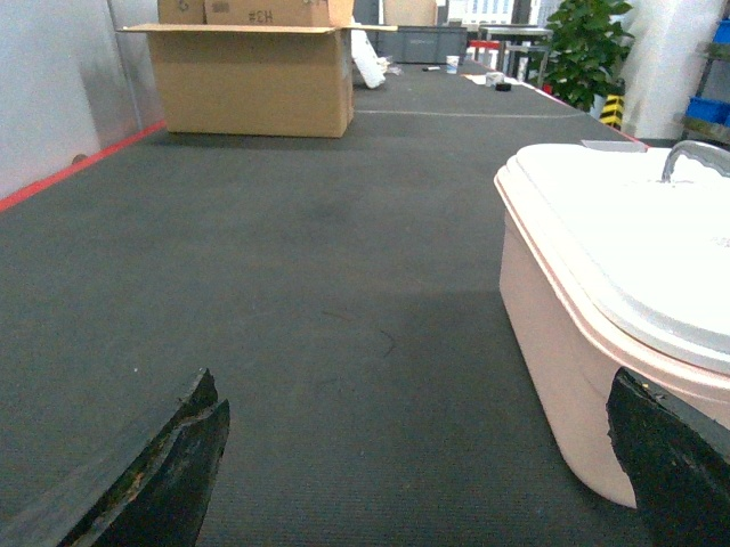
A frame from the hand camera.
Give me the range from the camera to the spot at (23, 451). 33.8 centimeters
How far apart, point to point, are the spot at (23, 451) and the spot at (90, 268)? 29.1 centimeters
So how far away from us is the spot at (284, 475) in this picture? 32.5 centimeters
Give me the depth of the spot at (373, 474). 32.7 centimeters
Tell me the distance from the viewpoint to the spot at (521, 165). 41.6 centimeters
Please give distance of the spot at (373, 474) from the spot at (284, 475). 6.3 centimeters
